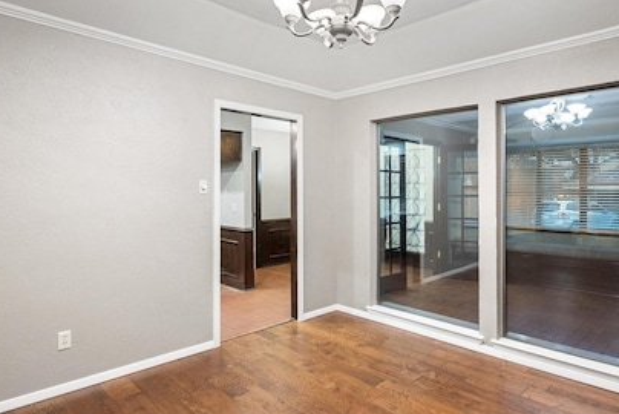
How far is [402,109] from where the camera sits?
3948 millimetres

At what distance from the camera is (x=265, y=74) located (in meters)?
3.84

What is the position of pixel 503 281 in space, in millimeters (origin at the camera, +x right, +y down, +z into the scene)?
(1656, 628, 3271)

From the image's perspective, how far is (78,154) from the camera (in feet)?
9.73

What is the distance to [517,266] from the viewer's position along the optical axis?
3378 millimetres

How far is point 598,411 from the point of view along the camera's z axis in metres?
2.37

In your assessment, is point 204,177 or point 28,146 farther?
point 204,177

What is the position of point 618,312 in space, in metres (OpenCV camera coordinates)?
(2.88, 0.97, 3.48)

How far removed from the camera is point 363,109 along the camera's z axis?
4312mm

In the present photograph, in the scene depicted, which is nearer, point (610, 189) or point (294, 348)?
point (610, 189)

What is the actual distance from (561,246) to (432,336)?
140 cm

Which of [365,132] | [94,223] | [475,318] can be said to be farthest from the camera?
[365,132]

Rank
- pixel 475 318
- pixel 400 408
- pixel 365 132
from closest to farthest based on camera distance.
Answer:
pixel 400 408 → pixel 475 318 → pixel 365 132

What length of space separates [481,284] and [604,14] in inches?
85.5

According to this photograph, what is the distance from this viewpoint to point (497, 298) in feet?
10.7

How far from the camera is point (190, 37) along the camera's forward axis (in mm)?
3193

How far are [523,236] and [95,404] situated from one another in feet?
11.1

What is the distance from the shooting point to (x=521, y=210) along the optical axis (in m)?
3.24

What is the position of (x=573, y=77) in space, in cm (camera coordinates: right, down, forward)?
(196, -95, 277)

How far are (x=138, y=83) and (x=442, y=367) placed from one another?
3.20 meters

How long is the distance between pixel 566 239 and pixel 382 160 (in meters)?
1.95

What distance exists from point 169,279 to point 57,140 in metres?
1.29

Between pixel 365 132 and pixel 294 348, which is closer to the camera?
pixel 294 348
